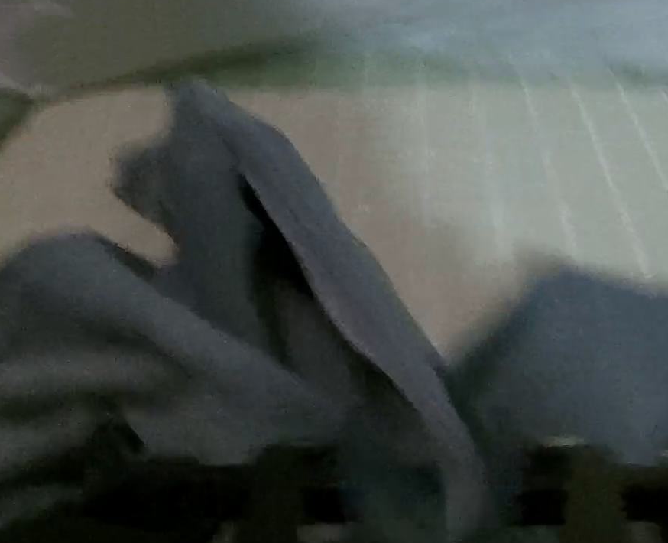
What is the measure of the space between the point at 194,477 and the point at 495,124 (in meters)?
0.273

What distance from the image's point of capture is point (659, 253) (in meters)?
0.236

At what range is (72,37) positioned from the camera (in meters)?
0.330

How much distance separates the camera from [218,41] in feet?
1.126

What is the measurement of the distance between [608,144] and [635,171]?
0.025m

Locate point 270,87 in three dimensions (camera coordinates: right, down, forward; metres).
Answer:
(-0.043, -0.116, 0.348)

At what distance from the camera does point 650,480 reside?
7.3 cm

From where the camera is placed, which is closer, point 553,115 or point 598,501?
point 598,501

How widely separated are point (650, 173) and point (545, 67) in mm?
107

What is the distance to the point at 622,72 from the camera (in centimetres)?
32.4

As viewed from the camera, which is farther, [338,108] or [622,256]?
[338,108]

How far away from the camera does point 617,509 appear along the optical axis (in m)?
0.065

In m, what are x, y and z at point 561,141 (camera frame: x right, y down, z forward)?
(0.123, -0.073, 0.289)

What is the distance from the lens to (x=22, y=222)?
0.306m

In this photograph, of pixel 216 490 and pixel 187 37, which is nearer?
pixel 216 490

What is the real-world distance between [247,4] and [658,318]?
0.282 metres

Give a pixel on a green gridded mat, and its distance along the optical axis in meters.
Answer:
(654, 173), 0.267 meters

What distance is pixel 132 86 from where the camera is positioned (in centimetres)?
37.5
